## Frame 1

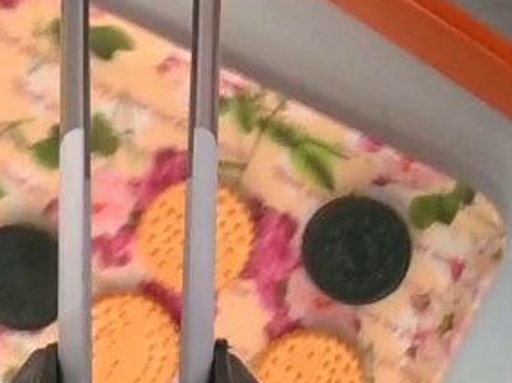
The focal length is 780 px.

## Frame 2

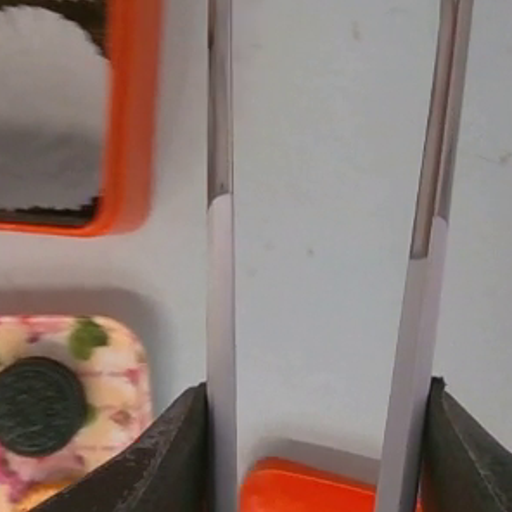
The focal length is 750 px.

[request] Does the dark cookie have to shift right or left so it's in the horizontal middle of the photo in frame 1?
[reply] Left.
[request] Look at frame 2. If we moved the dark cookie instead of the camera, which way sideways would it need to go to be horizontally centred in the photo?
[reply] Right.
